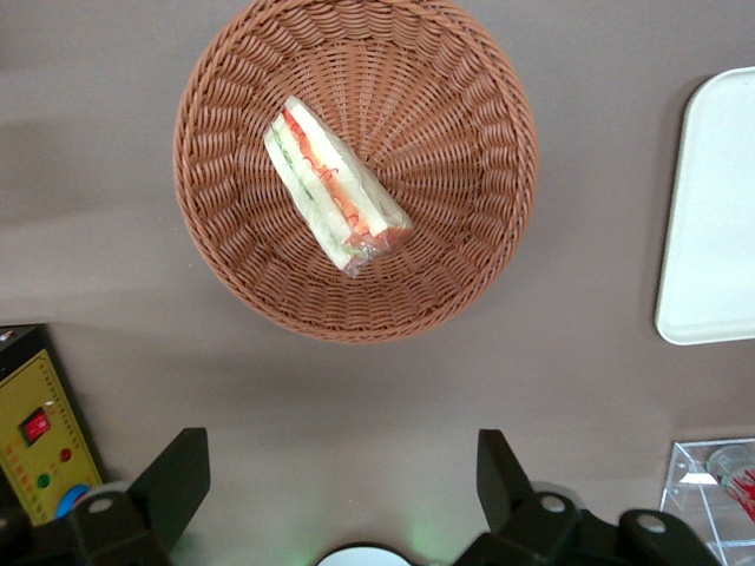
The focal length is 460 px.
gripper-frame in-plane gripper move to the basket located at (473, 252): 0.098 m right, 0.043 m up.
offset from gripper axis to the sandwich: 0.018 m left, 0.089 m up.
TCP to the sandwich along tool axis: 0.175 m.
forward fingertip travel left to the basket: 0.260 m.
